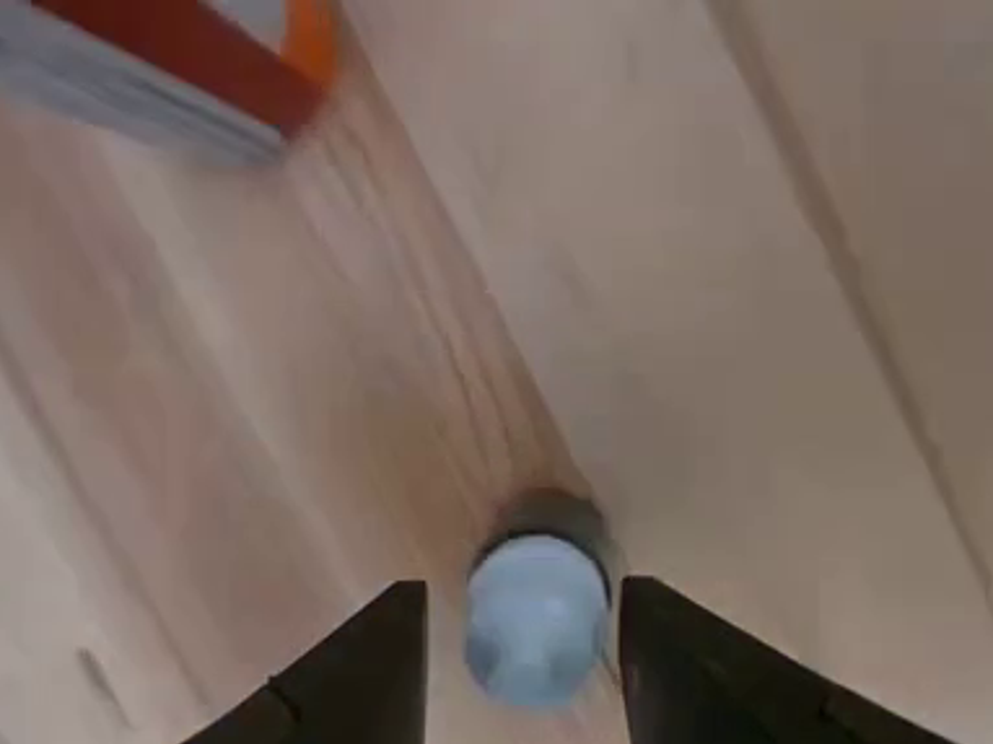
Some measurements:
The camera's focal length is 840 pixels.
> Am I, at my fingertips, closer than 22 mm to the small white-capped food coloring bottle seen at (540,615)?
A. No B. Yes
B. Yes
